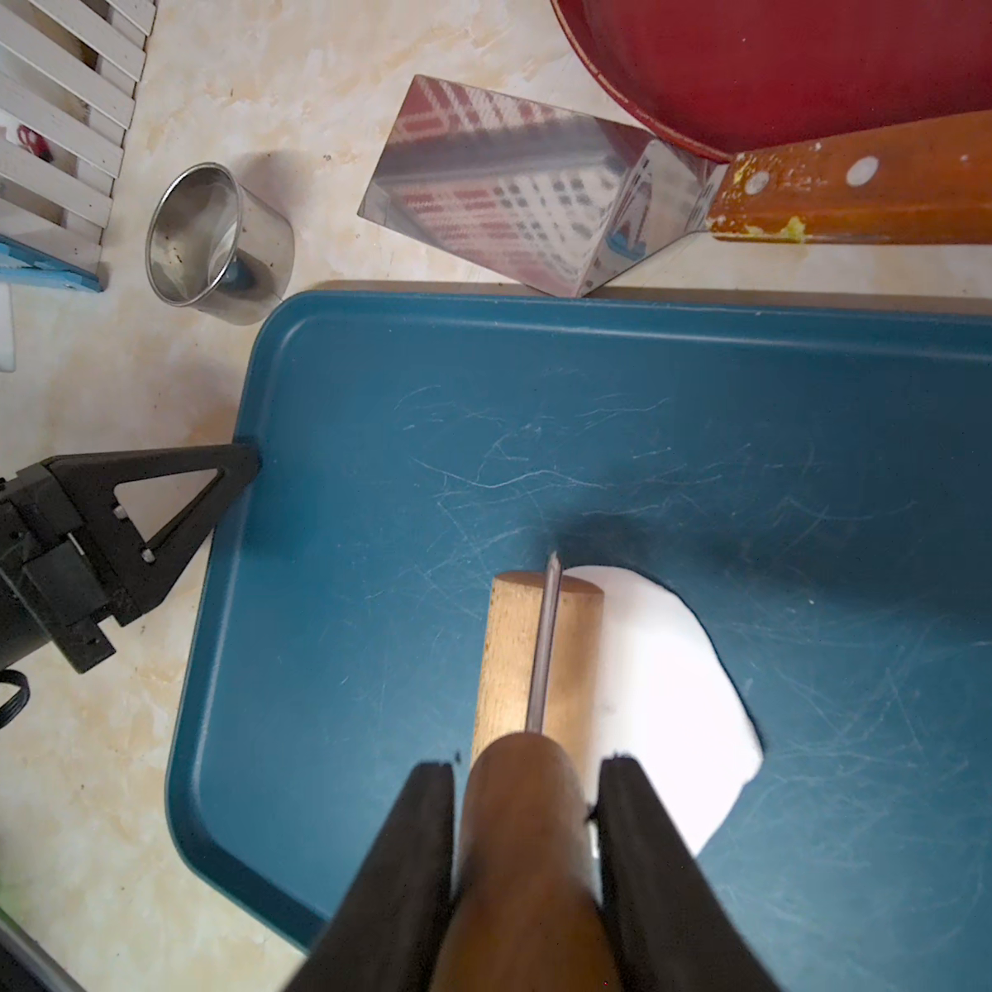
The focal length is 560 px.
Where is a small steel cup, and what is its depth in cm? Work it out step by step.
Position in the image: (220, 242)
Endpoints: (150, 221), (292, 263)
Size in pixels = √((292 − 150)² + (263 − 221)²) = 148 px
Real size ≈ 7.6 cm
Depth = focal length × real size ÷ size in pixels = 560 × 7.6 ÷ 148 = 28.8 cm
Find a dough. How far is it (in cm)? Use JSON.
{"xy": [672, 714], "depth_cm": 18.5}
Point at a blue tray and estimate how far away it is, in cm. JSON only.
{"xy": [970, 528], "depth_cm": 16.1}
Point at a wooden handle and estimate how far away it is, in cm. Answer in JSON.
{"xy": [523, 938], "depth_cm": 6.1}
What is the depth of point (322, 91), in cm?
28.8
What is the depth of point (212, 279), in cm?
27.8
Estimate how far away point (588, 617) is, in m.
0.16
